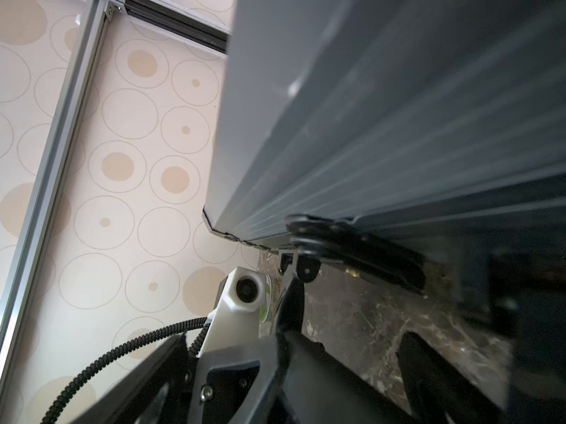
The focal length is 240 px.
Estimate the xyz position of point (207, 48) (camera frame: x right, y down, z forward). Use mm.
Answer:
(-182, -372, 584)

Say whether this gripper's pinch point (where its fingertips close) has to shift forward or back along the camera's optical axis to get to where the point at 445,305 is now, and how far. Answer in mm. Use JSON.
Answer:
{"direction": "forward", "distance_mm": 25}

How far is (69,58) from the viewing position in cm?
50.1

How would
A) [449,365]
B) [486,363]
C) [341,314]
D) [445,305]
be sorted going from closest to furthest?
[449,365] → [486,363] → [445,305] → [341,314]

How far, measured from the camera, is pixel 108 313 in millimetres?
504

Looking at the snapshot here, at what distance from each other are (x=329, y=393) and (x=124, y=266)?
0.558 m

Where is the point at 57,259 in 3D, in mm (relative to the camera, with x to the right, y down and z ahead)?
(-441, 86, 483)

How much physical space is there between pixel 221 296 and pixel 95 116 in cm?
52.2

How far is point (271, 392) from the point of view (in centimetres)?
10.6

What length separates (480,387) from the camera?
0.100 m

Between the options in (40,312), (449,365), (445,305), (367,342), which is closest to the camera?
(449,365)

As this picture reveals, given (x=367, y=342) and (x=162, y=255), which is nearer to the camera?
(x=367, y=342)

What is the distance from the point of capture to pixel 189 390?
0.147m

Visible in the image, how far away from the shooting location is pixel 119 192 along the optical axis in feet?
1.703

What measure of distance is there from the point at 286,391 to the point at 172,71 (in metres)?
0.646

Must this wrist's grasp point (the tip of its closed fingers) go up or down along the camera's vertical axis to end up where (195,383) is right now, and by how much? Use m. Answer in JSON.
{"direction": "down", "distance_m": 0.049}

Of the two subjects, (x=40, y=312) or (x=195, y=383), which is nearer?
(x=195, y=383)

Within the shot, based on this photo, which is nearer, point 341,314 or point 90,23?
point 341,314

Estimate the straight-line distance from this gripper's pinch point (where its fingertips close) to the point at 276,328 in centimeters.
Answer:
3.6

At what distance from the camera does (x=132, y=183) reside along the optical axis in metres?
0.527

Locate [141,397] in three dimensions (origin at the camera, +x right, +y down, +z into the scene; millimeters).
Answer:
(-41, 50, 70)

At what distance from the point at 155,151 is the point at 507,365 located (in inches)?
24.19

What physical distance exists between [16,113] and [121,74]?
198 mm

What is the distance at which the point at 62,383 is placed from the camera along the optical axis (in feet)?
1.560

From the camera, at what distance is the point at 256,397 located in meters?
0.108

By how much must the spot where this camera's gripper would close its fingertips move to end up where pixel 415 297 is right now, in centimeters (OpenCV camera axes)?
(7.5, -0.3, 4.3)

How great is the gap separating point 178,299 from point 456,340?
0.551 meters
